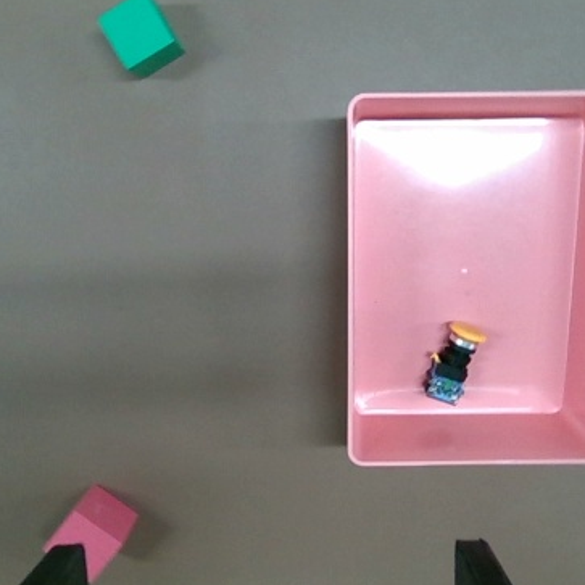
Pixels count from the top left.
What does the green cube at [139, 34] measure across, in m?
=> 0.050
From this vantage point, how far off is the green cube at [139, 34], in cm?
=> 53.1
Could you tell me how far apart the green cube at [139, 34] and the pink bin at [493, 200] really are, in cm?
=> 35.8
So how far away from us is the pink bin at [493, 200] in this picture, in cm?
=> 61.0
